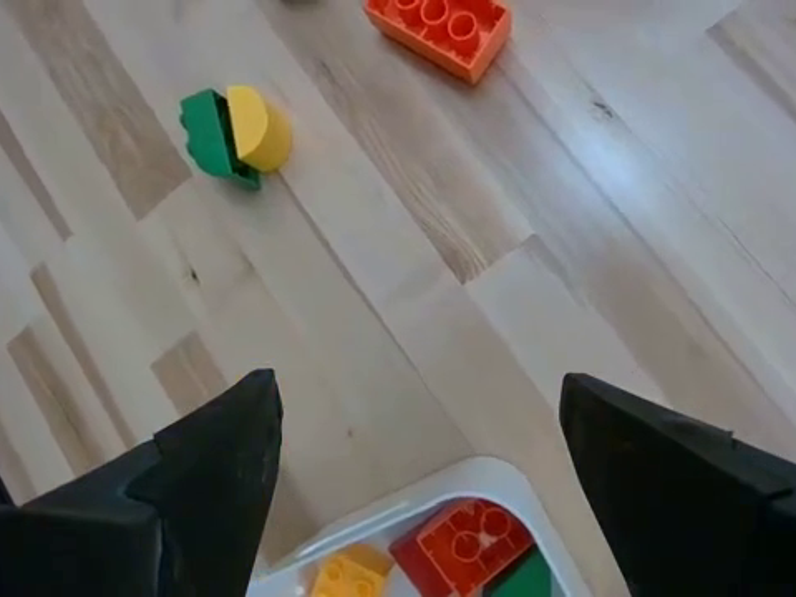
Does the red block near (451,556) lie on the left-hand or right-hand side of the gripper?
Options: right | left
right

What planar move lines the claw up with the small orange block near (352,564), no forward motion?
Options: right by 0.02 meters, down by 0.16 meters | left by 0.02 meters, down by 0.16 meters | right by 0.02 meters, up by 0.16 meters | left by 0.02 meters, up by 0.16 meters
left by 0.02 meters, down by 0.16 meters

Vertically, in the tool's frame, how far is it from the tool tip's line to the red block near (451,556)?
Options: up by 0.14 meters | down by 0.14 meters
down by 0.14 meters

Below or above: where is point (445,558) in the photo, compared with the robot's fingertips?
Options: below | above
below

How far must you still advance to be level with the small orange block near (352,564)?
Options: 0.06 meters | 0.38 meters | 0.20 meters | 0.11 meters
0.11 meters

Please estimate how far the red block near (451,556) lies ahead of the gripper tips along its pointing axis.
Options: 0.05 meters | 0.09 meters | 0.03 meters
0.09 meters

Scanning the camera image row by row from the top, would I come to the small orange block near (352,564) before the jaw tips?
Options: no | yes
no

